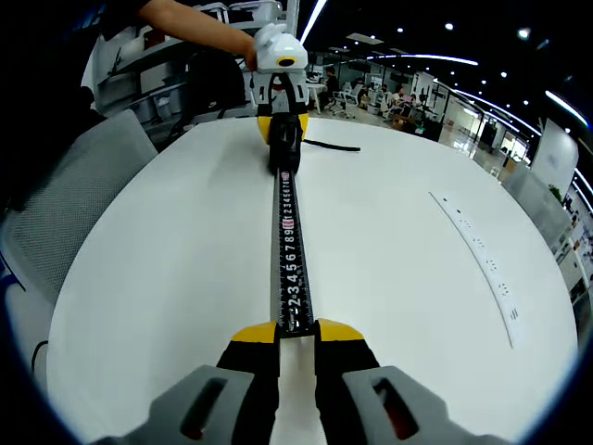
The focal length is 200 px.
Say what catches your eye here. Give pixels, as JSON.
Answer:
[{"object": "grey mesh chair", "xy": [65, 213]}]

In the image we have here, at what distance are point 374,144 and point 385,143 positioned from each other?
50mm

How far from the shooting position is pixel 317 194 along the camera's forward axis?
0.259 metres

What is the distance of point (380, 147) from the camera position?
1.408 ft

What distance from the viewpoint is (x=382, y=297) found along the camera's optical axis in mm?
156

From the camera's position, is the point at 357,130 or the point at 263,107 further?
the point at 357,130

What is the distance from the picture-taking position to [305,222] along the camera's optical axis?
0.714ft

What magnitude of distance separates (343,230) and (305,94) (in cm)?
23.4

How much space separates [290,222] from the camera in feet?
0.655

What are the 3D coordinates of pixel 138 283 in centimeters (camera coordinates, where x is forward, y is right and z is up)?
(14.2, -16.2, -5.5)

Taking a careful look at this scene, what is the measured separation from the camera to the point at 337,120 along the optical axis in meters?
0.586

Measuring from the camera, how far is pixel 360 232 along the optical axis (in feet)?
0.696

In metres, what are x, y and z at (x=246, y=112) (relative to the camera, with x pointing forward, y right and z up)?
(0.946, -0.301, 0.661)

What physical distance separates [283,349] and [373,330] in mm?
73

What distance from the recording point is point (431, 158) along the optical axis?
17.65 inches

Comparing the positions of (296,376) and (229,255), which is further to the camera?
(229,255)

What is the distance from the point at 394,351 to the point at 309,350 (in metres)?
0.069
